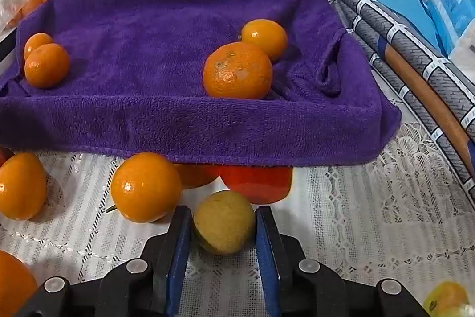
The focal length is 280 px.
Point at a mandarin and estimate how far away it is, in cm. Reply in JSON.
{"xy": [238, 71], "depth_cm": 14.7}
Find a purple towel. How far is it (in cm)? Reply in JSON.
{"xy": [139, 43], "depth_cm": 22.6}
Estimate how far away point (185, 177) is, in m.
0.143
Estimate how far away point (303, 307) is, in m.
0.064
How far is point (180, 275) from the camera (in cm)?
8.4
